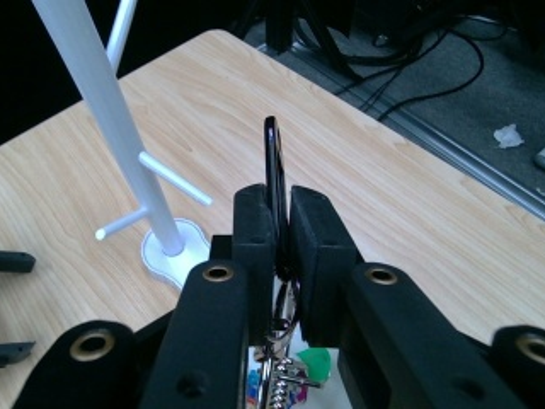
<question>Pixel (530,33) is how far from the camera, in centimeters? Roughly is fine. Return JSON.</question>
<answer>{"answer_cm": 139}</answer>
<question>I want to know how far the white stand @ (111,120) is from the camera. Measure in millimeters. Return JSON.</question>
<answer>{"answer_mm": 194}</answer>
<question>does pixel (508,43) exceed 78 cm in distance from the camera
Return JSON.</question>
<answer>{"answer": true}</answer>
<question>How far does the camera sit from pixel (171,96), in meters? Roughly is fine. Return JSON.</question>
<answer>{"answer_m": 0.46}</answer>
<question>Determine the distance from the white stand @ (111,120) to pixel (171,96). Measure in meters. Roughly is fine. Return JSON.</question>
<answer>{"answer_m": 0.28}</answer>
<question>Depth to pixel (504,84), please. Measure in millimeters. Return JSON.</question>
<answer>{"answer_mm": 1425}</answer>
